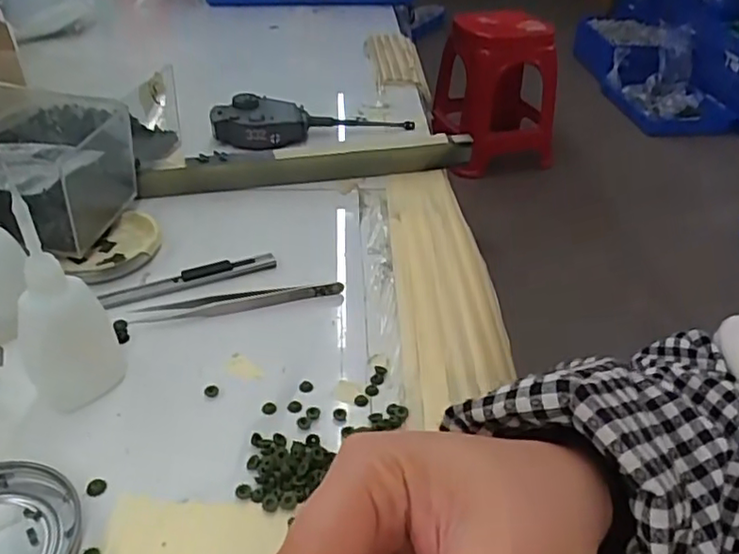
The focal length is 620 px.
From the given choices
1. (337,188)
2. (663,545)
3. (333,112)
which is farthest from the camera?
(333,112)

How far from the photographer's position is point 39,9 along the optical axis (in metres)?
0.827

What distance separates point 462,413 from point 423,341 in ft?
0.409

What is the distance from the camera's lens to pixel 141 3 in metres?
1.058

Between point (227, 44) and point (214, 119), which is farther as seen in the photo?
point (227, 44)

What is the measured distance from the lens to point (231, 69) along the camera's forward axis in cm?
106.4

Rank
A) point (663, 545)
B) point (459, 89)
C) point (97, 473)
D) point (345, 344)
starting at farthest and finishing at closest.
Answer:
point (459, 89), point (345, 344), point (97, 473), point (663, 545)

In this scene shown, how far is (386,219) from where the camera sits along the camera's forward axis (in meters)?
0.472

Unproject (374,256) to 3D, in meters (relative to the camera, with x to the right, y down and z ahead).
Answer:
(0.004, -0.014, 0.439)

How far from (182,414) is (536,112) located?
2.318 meters

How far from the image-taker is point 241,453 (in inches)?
11.76

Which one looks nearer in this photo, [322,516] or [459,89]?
[322,516]

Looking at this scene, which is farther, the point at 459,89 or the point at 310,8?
the point at 459,89

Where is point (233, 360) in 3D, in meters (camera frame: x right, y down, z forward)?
(-0.076, 0.047, 0.350)

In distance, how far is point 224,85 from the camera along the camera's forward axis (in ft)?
3.631

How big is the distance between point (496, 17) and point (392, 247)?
191.7 centimetres

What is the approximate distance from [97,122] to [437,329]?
0.280 meters

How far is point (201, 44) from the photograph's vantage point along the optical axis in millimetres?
1038

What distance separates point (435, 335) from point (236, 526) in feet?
0.504

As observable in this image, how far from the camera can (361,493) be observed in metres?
0.168

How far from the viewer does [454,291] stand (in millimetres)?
408

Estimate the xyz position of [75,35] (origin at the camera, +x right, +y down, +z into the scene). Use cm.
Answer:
(-41.5, -34.2, 88.3)

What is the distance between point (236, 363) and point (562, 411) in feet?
0.648
